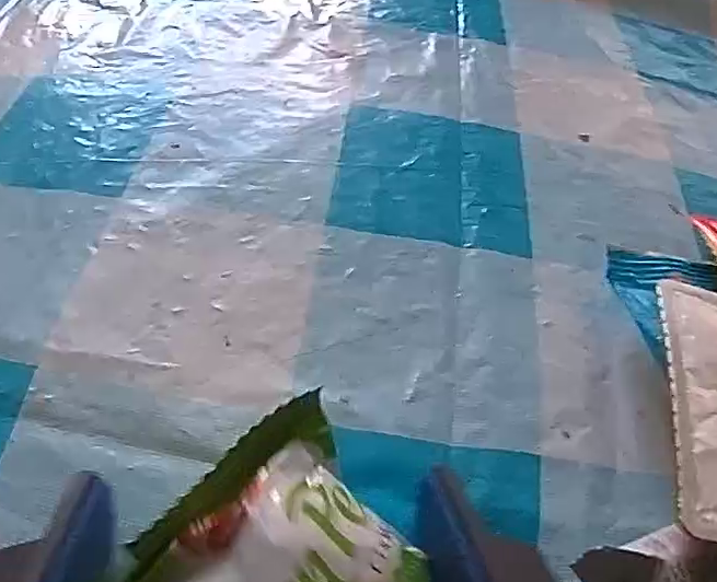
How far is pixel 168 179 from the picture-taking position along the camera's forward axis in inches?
7.01

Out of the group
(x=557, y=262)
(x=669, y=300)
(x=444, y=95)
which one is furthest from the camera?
(x=444, y=95)

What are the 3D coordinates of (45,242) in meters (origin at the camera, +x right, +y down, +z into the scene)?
(-0.081, -0.013, 0.160)

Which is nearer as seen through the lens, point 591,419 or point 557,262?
point 591,419

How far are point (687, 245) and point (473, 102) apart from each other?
3.28 inches

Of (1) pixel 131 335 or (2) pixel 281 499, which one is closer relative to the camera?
(2) pixel 281 499

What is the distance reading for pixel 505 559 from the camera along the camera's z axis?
88mm

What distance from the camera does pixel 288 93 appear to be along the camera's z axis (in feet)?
0.686

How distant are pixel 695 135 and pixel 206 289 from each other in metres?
0.184

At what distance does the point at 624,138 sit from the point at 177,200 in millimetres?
148

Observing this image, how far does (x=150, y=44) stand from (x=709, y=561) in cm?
23.0

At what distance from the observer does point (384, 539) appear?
10.4 centimetres

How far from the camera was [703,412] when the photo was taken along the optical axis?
11.3cm

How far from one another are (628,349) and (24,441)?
14.1 cm

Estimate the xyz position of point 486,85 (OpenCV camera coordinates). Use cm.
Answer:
(4.6, -7.1, 22.3)

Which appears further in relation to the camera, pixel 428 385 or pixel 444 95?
pixel 444 95

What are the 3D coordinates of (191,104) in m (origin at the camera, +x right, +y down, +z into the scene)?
(-0.052, -0.059, 0.202)

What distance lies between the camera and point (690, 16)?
282 mm

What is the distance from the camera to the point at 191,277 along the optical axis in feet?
0.516

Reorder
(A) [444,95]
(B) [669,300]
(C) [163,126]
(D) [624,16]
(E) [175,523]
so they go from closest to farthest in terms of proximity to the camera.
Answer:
1. (E) [175,523]
2. (B) [669,300]
3. (C) [163,126]
4. (A) [444,95]
5. (D) [624,16]

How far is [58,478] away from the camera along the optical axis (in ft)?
0.398

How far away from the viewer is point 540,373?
14.9cm

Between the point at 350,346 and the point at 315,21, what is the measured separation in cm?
14.7
